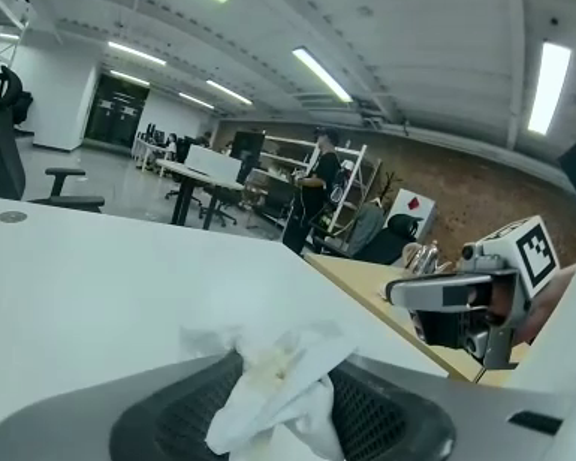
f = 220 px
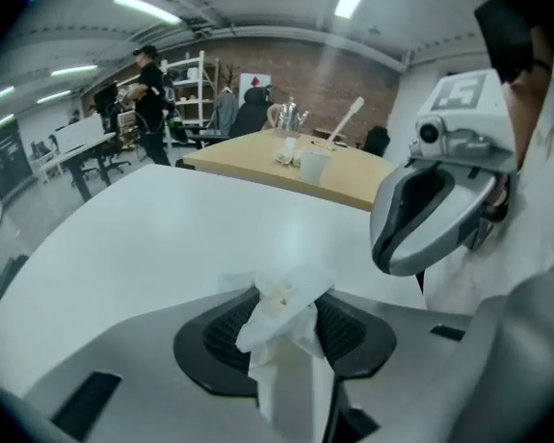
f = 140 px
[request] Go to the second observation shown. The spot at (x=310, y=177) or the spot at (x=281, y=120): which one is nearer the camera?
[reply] The spot at (x=310, y=177).
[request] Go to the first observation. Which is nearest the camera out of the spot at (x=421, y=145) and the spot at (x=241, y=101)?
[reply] The spot at (x=421, y=145).
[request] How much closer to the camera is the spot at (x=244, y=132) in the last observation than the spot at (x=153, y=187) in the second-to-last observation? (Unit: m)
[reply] 2.88 m.
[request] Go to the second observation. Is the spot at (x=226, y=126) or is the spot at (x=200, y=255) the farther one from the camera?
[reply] The spot at (x=226, y=126).
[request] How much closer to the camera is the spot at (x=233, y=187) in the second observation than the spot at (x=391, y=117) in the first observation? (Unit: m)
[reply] 3.28 m.
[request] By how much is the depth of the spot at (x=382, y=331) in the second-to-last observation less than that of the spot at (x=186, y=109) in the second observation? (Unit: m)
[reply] 2.25 m.
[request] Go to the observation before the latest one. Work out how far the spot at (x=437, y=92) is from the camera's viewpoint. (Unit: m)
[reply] Roughly 2.52 m.
